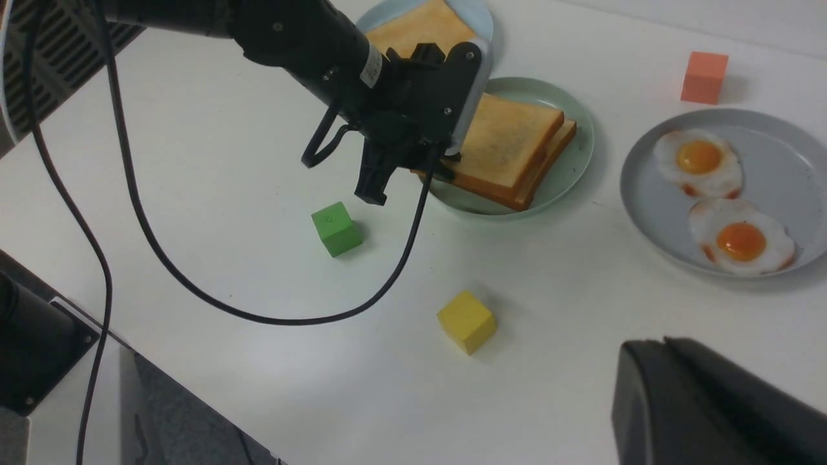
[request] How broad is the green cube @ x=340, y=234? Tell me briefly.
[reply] The estimated width of the green cube @ x=340, y=234 is 4 centimetres.
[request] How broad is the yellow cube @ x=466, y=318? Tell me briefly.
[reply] The estimated width of the yellow cube @ x=466, y=318 is 5 centimetres.
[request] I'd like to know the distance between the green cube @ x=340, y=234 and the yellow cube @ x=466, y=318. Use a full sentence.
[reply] The vector from the green cube @ x=340, y=234 to the yellow cube @ x=466, y=318 has a length of 16 centimetres.
